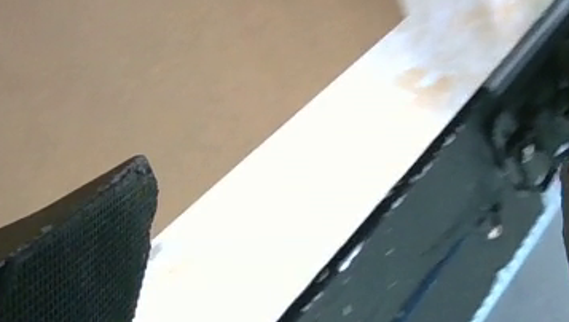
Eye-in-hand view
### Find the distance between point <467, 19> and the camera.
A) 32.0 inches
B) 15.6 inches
B)

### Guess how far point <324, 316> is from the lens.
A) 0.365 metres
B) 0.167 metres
A)

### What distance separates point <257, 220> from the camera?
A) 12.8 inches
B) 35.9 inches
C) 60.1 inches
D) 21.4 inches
A)

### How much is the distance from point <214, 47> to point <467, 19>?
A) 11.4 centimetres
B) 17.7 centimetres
B)

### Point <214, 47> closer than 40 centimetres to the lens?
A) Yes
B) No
A)

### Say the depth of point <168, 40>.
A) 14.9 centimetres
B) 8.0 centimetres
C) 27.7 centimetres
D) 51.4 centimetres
C)

